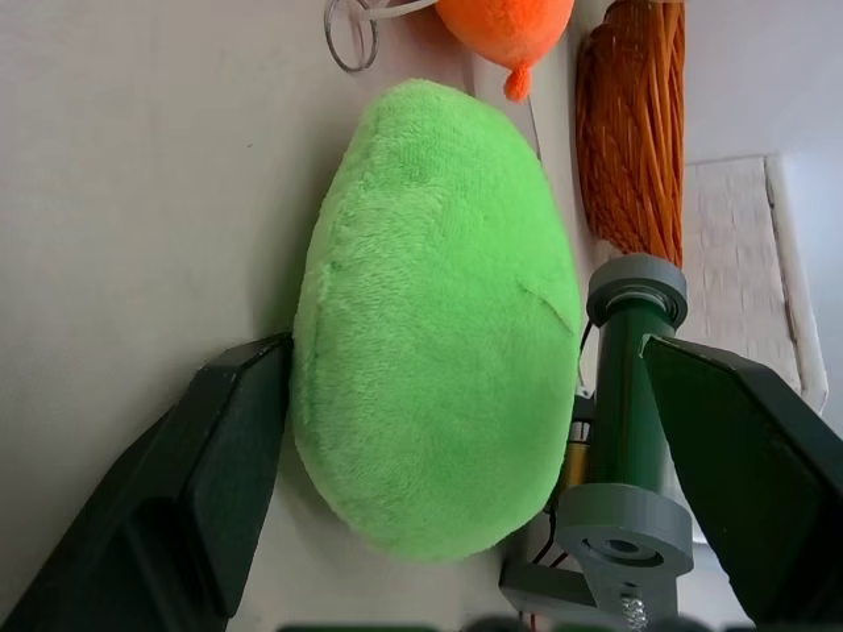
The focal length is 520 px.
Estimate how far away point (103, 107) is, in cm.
6.9
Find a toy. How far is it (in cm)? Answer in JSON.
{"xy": [435, 316], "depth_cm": 9.4}
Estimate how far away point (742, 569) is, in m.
0.071
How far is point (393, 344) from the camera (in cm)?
8.9
